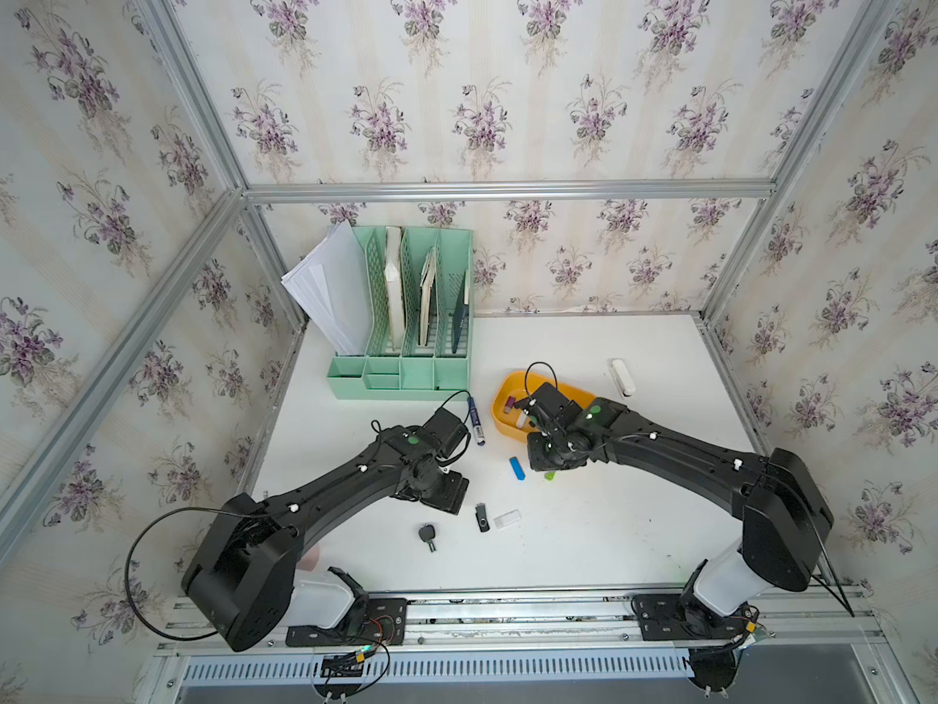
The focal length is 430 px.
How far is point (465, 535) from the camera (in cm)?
84.6
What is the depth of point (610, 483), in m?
0.91
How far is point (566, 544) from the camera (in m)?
0.83
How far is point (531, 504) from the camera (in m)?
0.89
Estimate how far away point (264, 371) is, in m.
1.09
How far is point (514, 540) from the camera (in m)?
0.85
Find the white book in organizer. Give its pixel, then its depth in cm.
(397, 334), 107.5 cm
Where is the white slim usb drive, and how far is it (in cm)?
(542, 509), 88.2 cm
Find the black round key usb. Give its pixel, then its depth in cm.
(426, 533), 81.5 cm
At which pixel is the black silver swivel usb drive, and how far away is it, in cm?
(481, 510), 87.3 cm
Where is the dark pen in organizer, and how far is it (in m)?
(454, 343), 1.122 m
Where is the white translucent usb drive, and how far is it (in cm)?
(509, 517), 86.7 cm
